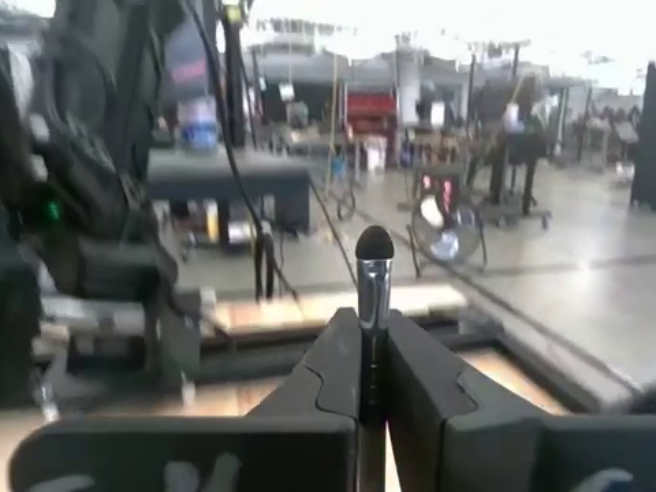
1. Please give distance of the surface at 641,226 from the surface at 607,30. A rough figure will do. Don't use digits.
one hundred ninety-eight centimetres
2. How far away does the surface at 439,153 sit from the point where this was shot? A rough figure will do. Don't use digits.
four hundred fifty-four centimetres
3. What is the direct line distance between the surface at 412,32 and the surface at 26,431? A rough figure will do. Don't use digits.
four hundred sixty-eight centimetres
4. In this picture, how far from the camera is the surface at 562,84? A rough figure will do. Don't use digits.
four hundred sixty-one centimetres
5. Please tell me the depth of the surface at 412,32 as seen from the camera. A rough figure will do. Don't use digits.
four hundred thirty-two centimetres
